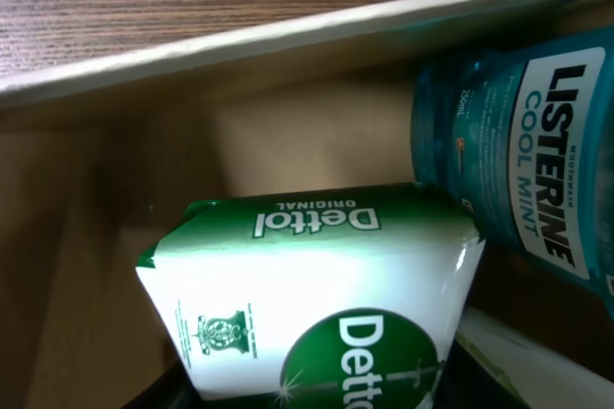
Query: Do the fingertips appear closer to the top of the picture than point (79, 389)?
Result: Yes
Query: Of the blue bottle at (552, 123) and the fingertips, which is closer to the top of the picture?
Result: The blue bottle at (552, 123)
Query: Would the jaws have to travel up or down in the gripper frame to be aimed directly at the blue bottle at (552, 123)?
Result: Up
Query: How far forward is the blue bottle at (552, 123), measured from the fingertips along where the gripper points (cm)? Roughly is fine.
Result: ~2 cm
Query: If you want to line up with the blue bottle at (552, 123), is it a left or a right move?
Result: Right
